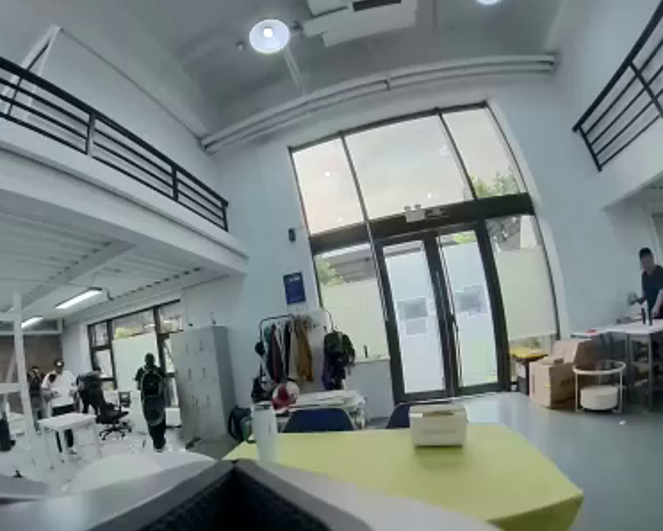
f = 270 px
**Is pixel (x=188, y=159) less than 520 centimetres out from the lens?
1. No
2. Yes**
2. Yes

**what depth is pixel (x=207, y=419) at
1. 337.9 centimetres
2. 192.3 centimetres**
1. 337.9 centimetres

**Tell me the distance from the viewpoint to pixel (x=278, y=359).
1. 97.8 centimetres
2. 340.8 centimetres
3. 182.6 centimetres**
2. 340.8 centimetres

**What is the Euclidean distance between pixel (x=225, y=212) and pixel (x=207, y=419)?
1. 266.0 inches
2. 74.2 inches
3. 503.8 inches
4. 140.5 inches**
4. 140.5 inches

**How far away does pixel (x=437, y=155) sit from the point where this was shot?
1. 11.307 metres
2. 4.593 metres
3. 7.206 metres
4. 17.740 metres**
2. 4.593 metres

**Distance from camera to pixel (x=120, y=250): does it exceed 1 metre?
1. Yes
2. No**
1. Yes

